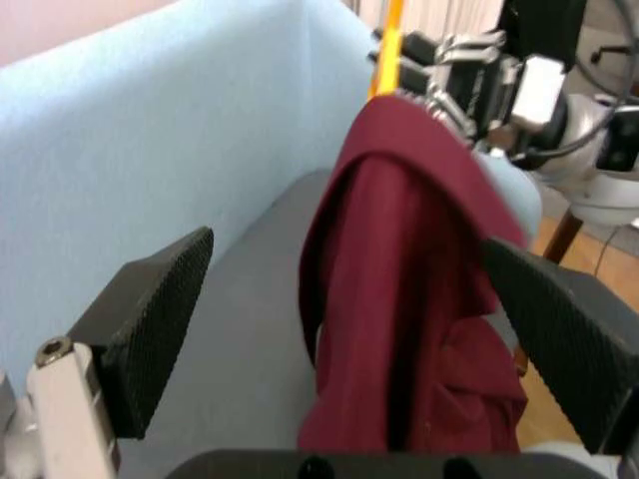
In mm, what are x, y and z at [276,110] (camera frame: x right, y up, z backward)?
(-93, 236, -773)

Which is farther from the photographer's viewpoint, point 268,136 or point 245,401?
point 268,136

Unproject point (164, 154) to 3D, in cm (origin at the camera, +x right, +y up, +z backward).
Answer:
(-27.1, 11.8, -57.8)

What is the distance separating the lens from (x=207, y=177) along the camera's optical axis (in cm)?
66.8

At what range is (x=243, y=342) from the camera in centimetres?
62.2

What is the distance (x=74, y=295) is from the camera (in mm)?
521

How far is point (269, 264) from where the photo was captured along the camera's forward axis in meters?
0.73

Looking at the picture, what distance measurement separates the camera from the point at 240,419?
0.54m

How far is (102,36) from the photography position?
503mm

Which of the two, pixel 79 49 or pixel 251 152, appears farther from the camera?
pixel 251 152

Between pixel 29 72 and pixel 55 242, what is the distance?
0.595 feet

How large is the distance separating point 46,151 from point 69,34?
19.7 centimetres

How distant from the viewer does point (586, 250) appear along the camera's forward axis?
4.083ft

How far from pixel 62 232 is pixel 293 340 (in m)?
0.39

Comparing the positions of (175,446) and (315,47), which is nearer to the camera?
(175,446)

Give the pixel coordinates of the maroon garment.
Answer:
[399, 299]

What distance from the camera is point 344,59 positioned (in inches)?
29.38

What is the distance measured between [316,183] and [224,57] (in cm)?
34.9
